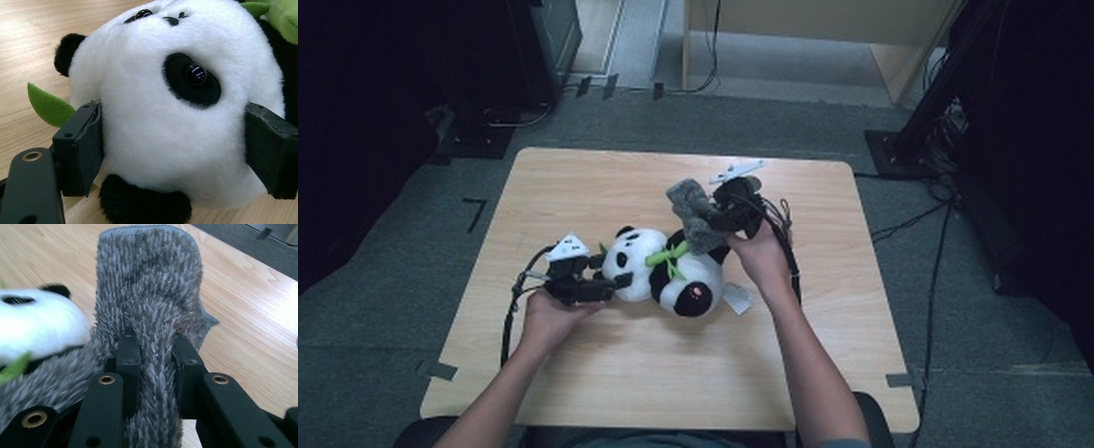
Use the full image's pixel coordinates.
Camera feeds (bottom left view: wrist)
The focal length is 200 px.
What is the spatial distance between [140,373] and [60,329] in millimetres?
104

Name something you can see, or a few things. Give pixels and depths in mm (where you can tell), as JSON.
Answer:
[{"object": "panda", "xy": [7, 327], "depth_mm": 141}, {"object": "cloth", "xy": [147, 294]}]

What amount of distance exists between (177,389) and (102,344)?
4.8 cm

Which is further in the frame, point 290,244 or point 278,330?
point 290,244

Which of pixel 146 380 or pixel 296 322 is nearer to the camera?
pixel 146 380

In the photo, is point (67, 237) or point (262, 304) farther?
point (67, 237)

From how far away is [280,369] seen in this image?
243 mm

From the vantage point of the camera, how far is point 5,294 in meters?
0.168

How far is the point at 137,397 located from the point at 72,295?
0.243 meters

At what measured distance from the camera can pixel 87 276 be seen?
298 millimetres

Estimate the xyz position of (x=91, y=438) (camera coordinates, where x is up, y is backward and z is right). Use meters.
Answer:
(-0.024, -0.047, -0.014)

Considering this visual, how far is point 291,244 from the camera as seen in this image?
4.223 feet

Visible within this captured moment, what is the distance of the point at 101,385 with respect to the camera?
6.6 centimetres

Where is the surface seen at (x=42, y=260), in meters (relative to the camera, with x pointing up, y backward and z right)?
(0.120, -0.310, -0.170)

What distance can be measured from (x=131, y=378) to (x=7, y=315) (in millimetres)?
128

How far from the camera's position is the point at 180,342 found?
0.302 feet

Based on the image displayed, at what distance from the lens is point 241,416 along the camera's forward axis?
56 millimetres

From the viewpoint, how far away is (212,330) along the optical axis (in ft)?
0.863
